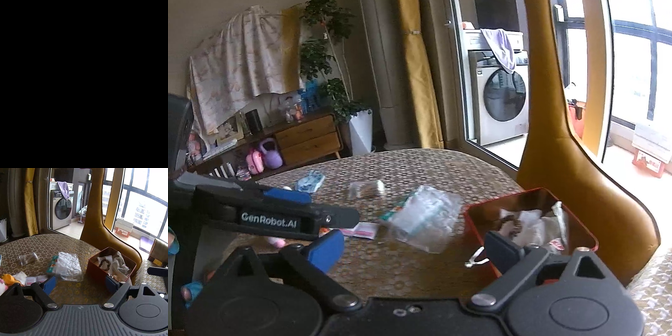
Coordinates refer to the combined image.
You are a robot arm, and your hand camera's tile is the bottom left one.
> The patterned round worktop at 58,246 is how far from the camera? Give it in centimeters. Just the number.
57.6
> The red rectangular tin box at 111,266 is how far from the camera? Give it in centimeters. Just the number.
43.3
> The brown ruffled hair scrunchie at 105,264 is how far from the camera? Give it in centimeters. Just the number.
44.9
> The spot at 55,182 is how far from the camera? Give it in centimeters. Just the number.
138.4
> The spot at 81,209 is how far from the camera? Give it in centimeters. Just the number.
254.3
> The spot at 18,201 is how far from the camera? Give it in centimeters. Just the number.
115.5
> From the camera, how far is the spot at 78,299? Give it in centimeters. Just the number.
32.6
